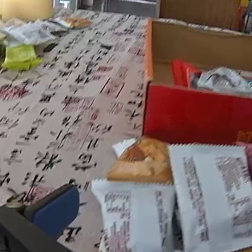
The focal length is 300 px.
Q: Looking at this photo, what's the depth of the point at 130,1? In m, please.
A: The depth is 4.408 m.
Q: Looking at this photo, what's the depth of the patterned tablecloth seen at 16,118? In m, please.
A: The depth is 0.314 m.
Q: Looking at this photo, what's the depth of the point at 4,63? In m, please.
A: The depth is 0.394 m.
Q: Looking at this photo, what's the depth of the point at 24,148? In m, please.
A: The depth is 0.276 m.
